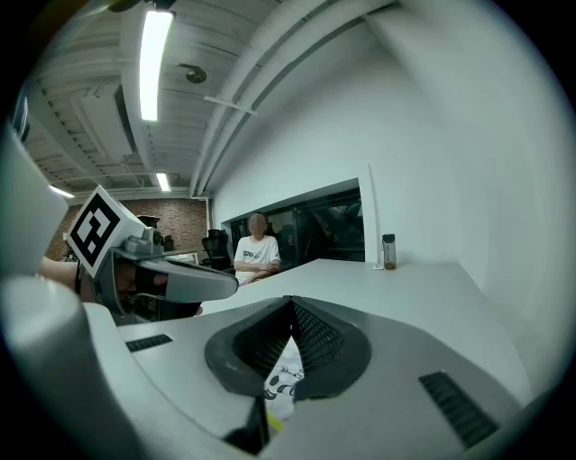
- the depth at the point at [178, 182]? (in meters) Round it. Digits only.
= 3.57
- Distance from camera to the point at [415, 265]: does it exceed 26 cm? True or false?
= true
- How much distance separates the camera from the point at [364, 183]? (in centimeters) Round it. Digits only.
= 84
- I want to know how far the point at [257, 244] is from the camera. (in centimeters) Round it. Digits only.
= 137
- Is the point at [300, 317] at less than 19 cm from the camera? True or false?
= true
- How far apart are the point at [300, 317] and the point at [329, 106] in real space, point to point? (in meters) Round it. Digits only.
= 1.51
